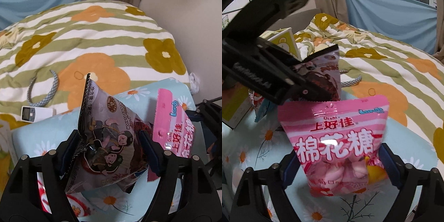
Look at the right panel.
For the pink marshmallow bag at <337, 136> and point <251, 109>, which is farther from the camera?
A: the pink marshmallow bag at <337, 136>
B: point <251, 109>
B

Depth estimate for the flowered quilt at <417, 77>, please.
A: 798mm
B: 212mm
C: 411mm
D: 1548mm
C

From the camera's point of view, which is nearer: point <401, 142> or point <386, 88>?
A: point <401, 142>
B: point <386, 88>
A

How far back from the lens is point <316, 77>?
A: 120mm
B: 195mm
A

